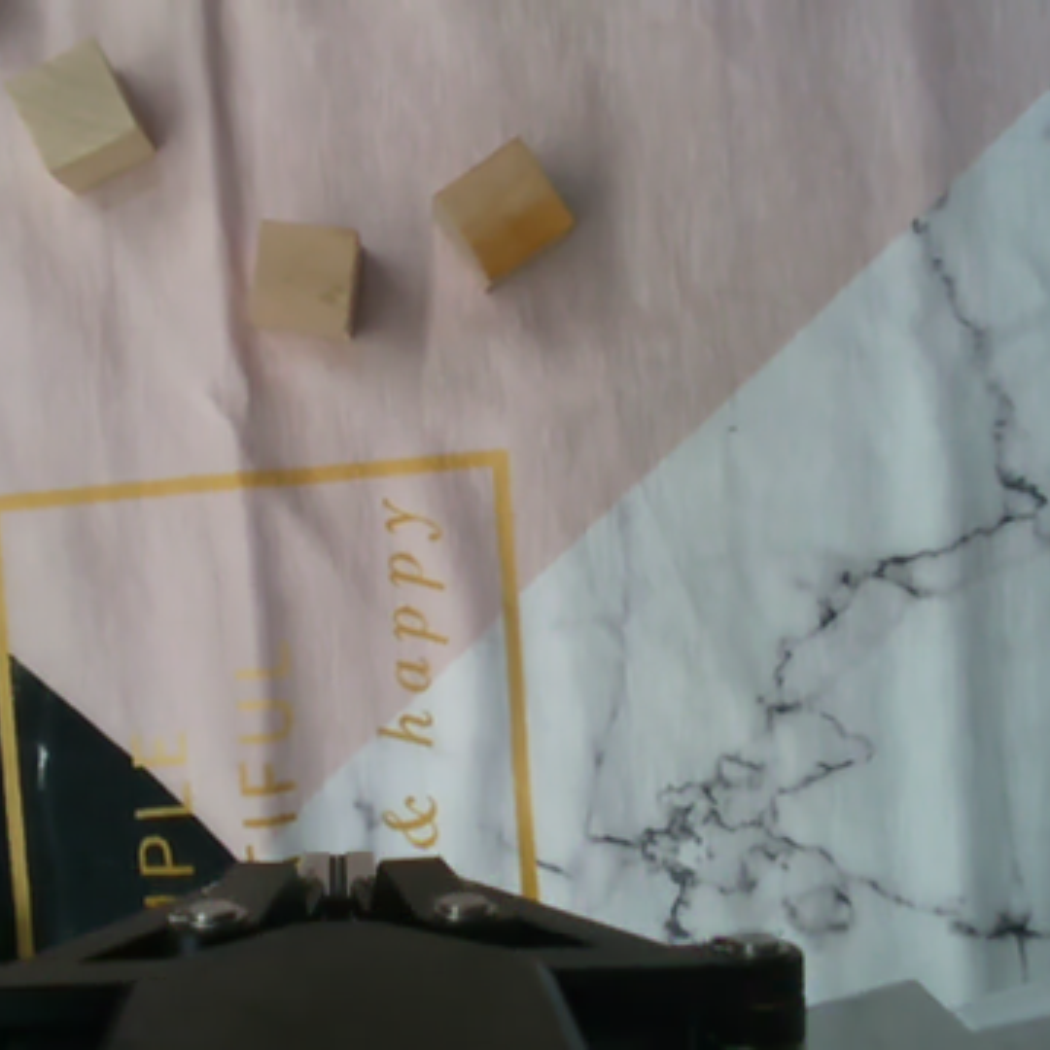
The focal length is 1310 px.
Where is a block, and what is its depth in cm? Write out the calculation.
Location: (71, 100)
Edges: (36, 142), (124, 96)
Apparent size = sqrt((124 - 36)^2 + (142 - 96)^2) = 99 px
Real size: about 3.0 cm
Distance from the camera = focal length * real size / apparent size = 1310 * 3.0 / 99 = 39.7 cm
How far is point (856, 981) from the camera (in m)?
0.42
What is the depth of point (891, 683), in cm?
42.1
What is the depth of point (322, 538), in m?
0.42
